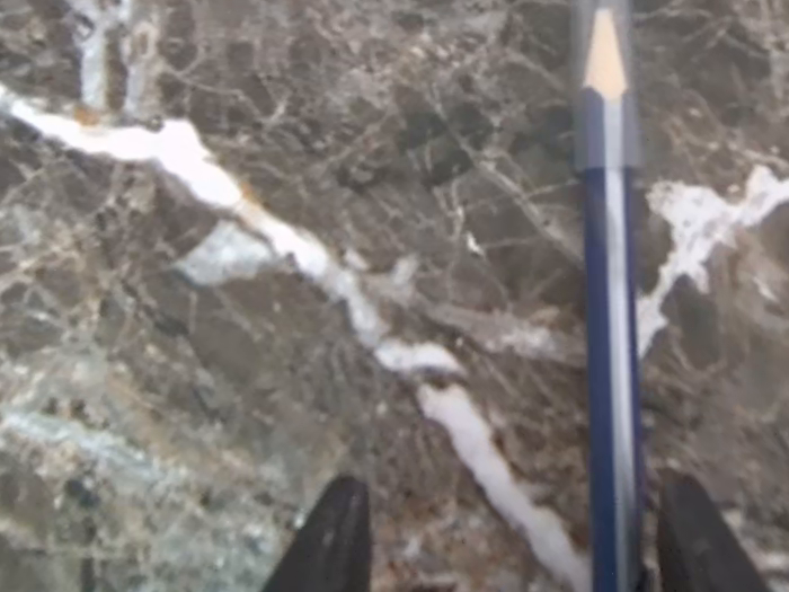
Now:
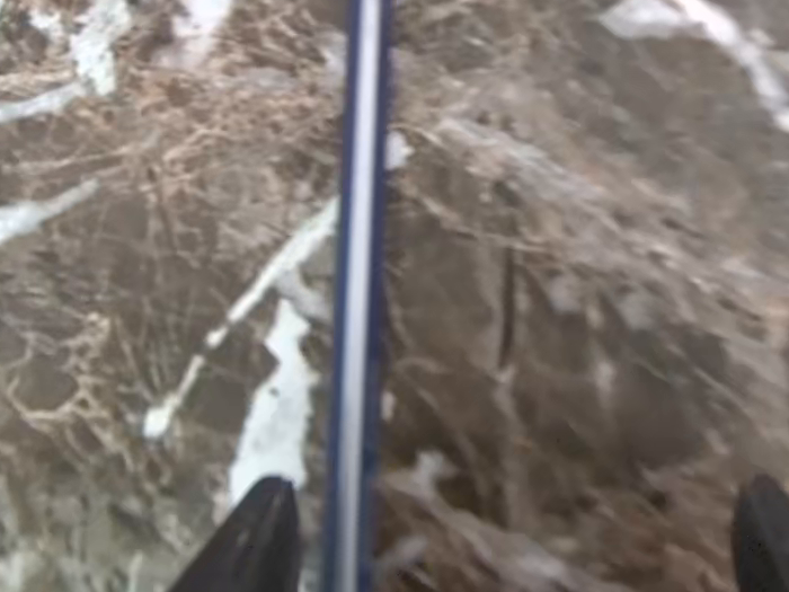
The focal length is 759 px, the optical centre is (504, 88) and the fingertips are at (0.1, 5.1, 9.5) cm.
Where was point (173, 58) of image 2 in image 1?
out of view
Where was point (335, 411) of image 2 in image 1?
out of view
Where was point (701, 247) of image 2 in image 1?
[298, 521]
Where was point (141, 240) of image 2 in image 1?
out of view
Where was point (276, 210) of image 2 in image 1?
out of view
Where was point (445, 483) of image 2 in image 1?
out of view
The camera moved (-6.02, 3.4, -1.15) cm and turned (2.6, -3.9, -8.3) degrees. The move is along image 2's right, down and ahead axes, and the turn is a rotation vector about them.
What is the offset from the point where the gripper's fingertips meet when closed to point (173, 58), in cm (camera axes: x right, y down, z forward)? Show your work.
Match in image 1: out of view, so can't triangulate
Depth by eye ≈ 12.8 cm
Right of the camera = (x − centre x) × depth / focal length = (173 − 504) × 12.8 / 759 = -5.6 cm
Down from the camera = (y − centre y) × depth / focal length = (58 − 88) × 12.8 / 759 = -0.5 cm
From the fingertips = (right, down, depth) − fingertips = (-5.6, -0.5, 12.8) − (0.1, 5.1, 9.5) = (-5.7, -5.6, 3.3) cm
Between the fingers? no
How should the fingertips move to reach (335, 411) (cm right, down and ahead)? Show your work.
Match in image 1: out of view, so can't triangulate
Depth by eye ≈ 11.2 cm
Right of the camera ≈ -2.5 cm
Down from the camera ≈ 4.5 cm
From the fingertips = (right, down, depth) − fingertips = (-2.5, 4.5, 11.2) − (0.1, 5.1, 9.5) = (-2.6, -0.6, 1.7) cm
Between the fingers? no
